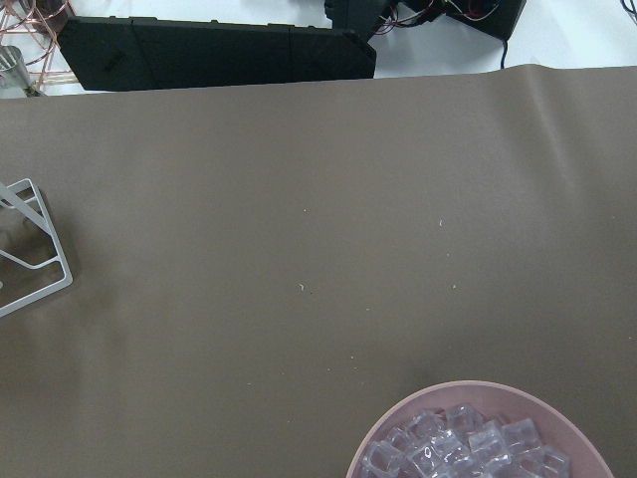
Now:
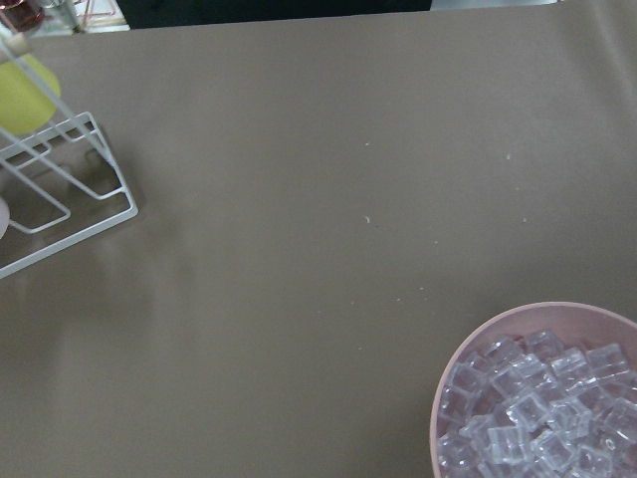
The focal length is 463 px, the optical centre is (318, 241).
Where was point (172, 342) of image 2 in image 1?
[100, 414]
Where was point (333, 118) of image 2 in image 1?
[273, 184]
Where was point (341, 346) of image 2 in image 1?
[271, 417]
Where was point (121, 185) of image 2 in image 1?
[57, 254]
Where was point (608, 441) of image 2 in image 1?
out of view
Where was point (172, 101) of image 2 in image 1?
[115, 166]
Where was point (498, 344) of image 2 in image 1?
[419, 417]
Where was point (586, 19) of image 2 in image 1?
[518, 88]
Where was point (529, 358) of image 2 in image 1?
[448, 432]
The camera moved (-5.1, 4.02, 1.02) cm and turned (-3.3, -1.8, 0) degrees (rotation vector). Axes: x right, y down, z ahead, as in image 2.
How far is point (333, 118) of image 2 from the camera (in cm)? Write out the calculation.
Same point in image 1: (273, 184)
Lens distortion: small
Corrected for the turn = (273, 184) rotated by (3.3, 1.8, 0) degrees = (287, 157)
Shift in x = 287 - 333 = -46 px
Pixels from centre = 287 - 318 = -31 px
Depth = (focal length * move right - pixels from centre * move ahead) / shift = (463 * (-5.1) - (-31) * 1.02) / (-46) = (-2361.3 - (-31.62)) / (-46) = -2329.68 / (-46) = 50.6 cm
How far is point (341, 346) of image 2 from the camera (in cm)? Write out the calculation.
Same point in image 1: (271, 417)
Lens distortion: small
Corrected for the turn = (271, 417) rotated by (3.3, 1.8, 0) degrees = (286, 387)
Shift in x = 286 - 341 = -55 px
Pixels from centre = 286 - 318 = -32 px
Depth = (focal length * move right - pixels from centre * move ahead) / shift = (463 * (-5.1) - (-32) * 1.02) / (-55) = (-2361.3 - (-32.64)) / (-55) = -2328.66 / (-55) = 42.3 cm
